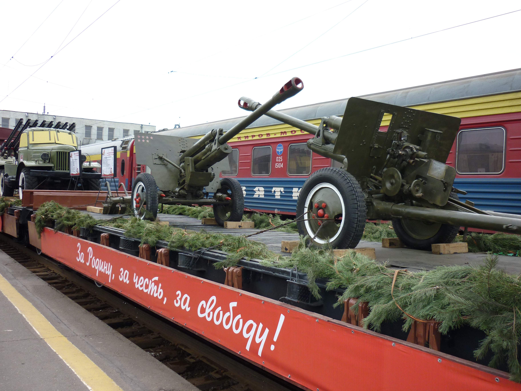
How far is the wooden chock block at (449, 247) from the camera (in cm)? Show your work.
Endpoints: (431, 249), (467, 247)
Actual size ≈ 32.6 cm
Apparent size = √((467 - 431)² + (249 - 247)²) = 36 px
Focal length ≈ 440 px
Distance = focal length × actual size / apparent size = 440 × 32.6 / 36 = 398.4 cm
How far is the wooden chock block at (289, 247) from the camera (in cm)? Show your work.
Endpoints: (281, 243), (299, 243)
Actual size ≈ 15.7 cm
Apparent size = 299 - 281 = 18 px
Distance = focal length × actual size / apparent size = 440 × 15.7 / 18 = 383.8 cm
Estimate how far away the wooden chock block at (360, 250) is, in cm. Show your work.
Endpoints: (332, 250), (375, 253)
Actual size ≈ 33.1 cm
Apparent size = √((375 - 332)² + (253 - 250)²) = 43 px
Distance = focal length × actual size / apparent size = 440 × 33.1 / 43 = 338.7 cm
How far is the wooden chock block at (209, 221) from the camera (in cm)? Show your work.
Endpoints: (201, 223), (218, 223)
Actual size ≈ 26.4 cm
Apparent size = 218 - 201 = 17 px
Distance = focal length × actual size / apparent size = 440 × 26.4 / 17 = 683.3 cm
